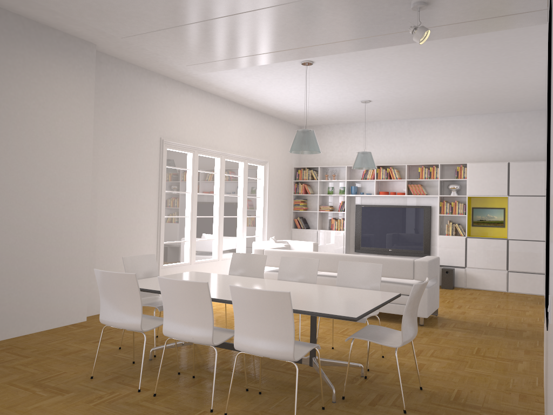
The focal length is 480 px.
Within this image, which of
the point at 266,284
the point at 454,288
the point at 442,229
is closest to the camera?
the point at 266,284

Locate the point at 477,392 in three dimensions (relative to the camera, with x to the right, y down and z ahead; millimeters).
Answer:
(1644, 1597, 3922)

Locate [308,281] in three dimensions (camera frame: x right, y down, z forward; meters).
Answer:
(0.35, 0.92, 5.20)

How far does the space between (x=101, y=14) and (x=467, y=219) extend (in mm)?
7625

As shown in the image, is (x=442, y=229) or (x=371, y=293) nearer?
(x=371, y=293)

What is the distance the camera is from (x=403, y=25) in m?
4.77

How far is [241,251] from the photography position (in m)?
9.46

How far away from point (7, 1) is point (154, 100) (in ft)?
8.60

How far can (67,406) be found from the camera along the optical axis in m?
3.45

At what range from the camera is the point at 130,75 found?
685 centimetres

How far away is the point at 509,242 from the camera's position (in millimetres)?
9085

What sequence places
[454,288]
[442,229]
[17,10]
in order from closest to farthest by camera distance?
1. [17,10]
2. [454,288]
3. [442,229]

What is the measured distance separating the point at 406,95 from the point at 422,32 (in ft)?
14.1

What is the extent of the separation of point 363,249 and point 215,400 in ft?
24.5

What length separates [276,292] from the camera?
3.12 meters

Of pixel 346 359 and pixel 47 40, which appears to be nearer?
pixel 346 359

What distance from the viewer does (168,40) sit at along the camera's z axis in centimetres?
539

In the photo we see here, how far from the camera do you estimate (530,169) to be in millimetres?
8959

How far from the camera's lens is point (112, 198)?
658 centimetres

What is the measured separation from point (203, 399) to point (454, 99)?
6.96 metres

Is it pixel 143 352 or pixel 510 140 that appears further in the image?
pixel 510 140

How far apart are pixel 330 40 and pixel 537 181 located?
228 inches

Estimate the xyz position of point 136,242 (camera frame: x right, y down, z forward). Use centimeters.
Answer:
(-204, 65, 699)
